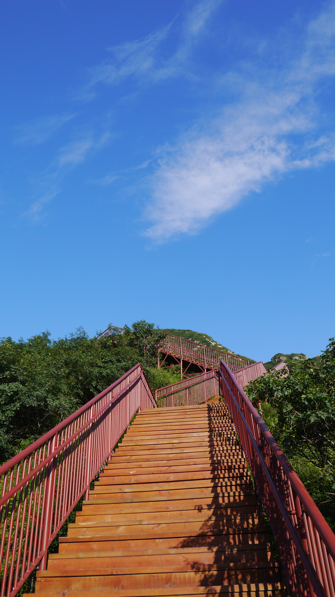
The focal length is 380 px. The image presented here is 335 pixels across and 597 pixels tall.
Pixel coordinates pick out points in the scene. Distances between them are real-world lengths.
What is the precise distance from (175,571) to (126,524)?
1.03 metres

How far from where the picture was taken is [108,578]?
345cm

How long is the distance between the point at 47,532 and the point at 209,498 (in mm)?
1939

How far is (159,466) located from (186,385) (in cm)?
1091

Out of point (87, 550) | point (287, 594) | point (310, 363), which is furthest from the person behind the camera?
point (310, 363)

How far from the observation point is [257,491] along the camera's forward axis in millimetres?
4547

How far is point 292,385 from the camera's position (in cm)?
633

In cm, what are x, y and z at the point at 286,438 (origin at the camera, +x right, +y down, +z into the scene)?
(186, 220, 598)

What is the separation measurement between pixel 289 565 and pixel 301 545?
566mm

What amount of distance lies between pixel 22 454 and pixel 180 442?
3.97 metres

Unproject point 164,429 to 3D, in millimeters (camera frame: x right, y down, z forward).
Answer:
(-61, 2610, 7645)

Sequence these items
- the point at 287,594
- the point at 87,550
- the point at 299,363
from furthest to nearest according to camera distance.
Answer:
the point at 299,363 → the point at 87,550 → the point at 287,594

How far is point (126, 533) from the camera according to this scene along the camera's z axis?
4.21 meters

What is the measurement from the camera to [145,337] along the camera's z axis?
2489 cm

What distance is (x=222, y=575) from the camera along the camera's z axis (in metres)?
3.36

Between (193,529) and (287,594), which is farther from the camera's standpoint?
(193,529)

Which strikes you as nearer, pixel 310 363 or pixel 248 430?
pixel 248 430

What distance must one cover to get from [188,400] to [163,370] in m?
8.90

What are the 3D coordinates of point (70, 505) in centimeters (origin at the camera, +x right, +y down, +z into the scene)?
(-113, 241, 446)

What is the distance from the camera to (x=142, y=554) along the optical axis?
375 centimetres

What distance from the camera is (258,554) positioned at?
3533 mm

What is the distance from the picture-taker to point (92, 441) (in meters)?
5.44
